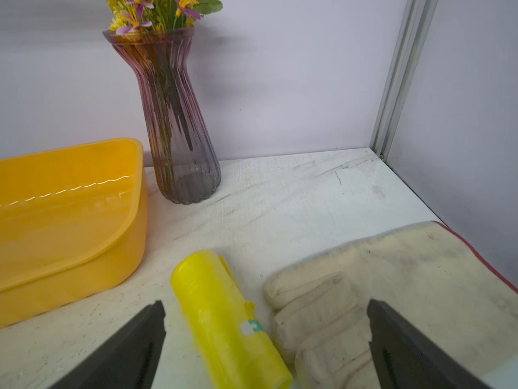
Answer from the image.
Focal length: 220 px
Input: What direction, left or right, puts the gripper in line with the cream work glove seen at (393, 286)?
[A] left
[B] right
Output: B
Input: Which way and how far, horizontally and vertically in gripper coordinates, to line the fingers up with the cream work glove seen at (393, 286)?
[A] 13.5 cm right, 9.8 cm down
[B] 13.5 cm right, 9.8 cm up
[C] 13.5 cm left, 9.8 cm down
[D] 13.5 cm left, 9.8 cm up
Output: A
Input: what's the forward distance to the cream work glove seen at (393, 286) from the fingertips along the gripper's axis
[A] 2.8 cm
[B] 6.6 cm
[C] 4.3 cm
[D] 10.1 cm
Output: D
